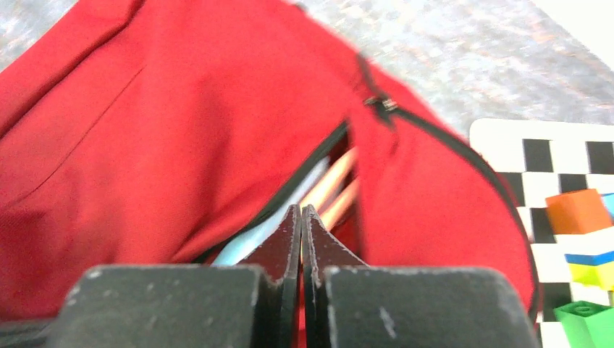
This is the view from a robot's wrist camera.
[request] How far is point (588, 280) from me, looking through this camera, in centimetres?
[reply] 29.5
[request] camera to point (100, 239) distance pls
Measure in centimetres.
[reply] 17.6
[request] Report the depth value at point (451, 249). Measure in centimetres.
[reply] 24.0
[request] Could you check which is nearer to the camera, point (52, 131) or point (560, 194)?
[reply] point (52, 131)
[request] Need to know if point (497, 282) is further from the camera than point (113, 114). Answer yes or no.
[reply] No
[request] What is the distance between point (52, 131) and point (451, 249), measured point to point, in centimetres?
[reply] 28.9
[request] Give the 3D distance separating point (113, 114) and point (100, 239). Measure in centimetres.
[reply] 7.9
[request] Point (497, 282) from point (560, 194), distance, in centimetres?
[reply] 37.1
